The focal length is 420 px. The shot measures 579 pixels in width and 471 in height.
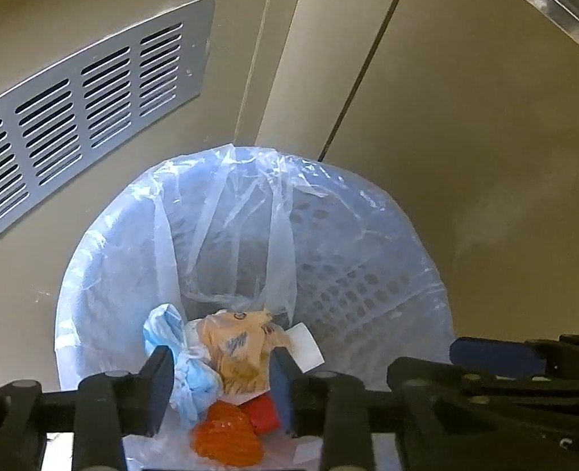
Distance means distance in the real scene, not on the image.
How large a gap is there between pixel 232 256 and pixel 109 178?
4.82 inches

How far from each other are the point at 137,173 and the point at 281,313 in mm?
186

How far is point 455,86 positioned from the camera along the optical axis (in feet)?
0.876

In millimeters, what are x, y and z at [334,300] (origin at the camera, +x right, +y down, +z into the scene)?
(38, 54, 350)

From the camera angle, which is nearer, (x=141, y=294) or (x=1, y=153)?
(x=1, y=153)

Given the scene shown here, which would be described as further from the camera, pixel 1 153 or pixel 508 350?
pixel 508 350

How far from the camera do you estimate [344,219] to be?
0.304m

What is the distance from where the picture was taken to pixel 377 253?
30.3cm

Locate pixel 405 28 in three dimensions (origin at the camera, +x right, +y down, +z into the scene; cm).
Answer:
(8.5, -14.3, 26.2)

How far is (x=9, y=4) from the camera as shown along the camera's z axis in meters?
0.109

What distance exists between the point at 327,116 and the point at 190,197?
0.151 m

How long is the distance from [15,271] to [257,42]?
0.757 feet

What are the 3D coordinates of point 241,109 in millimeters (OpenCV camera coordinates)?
(-39, -107, 347)

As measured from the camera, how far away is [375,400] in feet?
0.306

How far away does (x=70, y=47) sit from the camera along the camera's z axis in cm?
15.1

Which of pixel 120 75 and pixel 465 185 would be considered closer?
pixel 120 75

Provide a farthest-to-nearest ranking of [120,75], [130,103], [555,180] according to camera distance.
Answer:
[555,180]
[130,103]
[120,75]

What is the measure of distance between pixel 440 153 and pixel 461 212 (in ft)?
0.174

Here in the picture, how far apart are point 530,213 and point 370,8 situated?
187 mm

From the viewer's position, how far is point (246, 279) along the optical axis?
356 millimetres

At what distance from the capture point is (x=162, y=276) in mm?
303

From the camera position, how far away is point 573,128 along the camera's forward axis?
0.224 meters

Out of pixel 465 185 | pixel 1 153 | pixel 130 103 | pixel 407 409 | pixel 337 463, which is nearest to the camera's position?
pixel 337 463
